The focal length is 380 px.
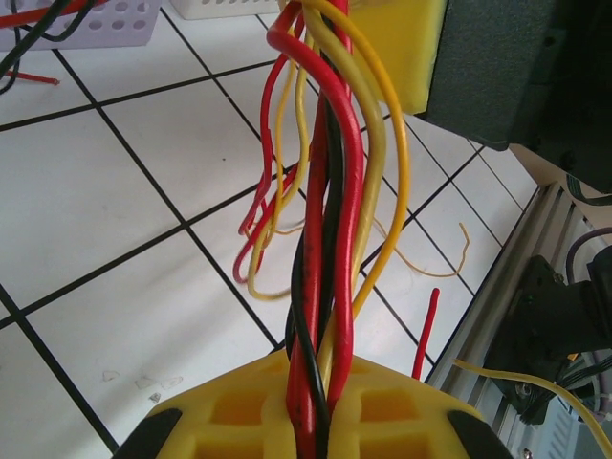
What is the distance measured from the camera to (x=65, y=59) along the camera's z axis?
0.822 ft

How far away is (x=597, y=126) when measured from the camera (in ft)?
0.364

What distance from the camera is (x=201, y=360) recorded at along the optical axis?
216 mm

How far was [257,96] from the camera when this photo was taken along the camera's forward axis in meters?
0.331

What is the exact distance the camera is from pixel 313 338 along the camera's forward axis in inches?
2.47

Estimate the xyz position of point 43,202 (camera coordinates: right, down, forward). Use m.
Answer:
(-0.145, -0.016, 0.208)

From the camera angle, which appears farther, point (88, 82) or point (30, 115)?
point (88, 82)

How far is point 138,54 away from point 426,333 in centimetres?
31.1

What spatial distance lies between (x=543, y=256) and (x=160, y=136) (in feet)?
1.518

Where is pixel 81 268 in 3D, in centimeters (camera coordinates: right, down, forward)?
(-12.1, 2.0, 20.4)

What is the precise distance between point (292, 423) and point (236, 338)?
7.06 inches

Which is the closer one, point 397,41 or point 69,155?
point 397,41

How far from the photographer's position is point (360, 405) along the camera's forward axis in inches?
2.68

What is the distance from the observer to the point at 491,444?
2.20 inches

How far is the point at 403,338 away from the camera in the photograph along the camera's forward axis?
11.81 inches

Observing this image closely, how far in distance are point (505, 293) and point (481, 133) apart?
32.7 cm

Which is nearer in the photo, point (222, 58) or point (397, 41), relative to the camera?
point (397, 41)
